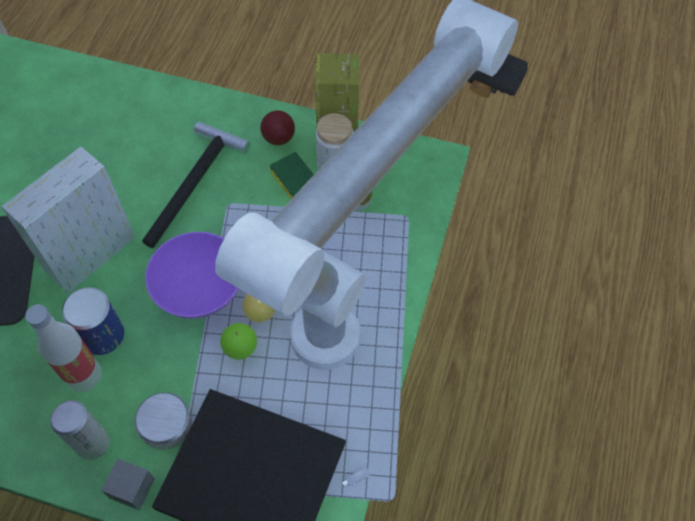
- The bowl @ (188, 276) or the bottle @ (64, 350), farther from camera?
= bowl
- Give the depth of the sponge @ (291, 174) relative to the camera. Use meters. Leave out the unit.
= 1.49
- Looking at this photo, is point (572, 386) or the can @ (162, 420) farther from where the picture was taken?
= point (572, 386)
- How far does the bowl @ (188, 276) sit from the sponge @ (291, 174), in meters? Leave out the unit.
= 0.27
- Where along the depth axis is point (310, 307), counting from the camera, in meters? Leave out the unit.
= 1.16
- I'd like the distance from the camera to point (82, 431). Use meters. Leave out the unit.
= 1.15
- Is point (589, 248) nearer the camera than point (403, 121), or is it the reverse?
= point (403, 121)
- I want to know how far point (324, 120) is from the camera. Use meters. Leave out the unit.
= 1.40
